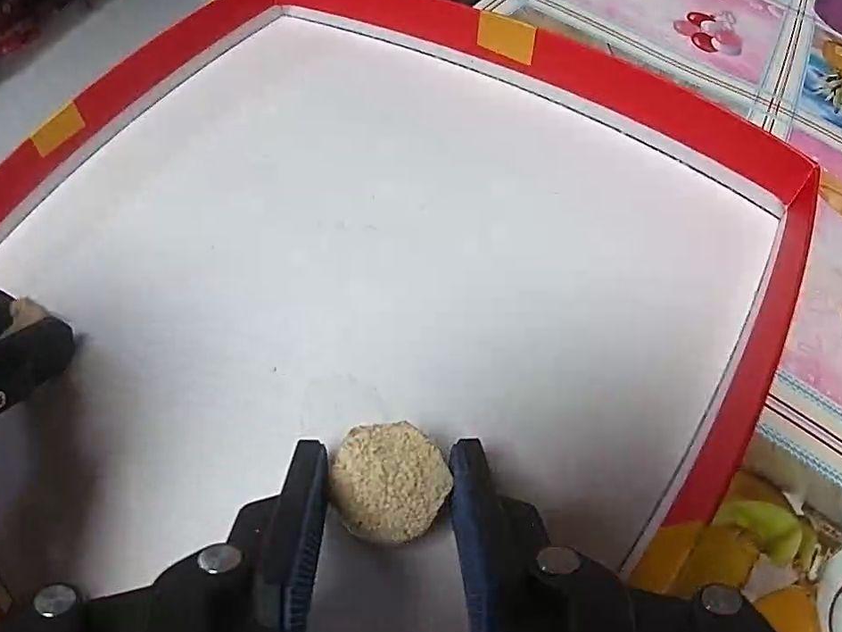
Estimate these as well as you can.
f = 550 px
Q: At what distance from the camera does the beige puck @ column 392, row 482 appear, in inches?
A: 4.4
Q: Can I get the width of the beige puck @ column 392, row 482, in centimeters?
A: 2.5
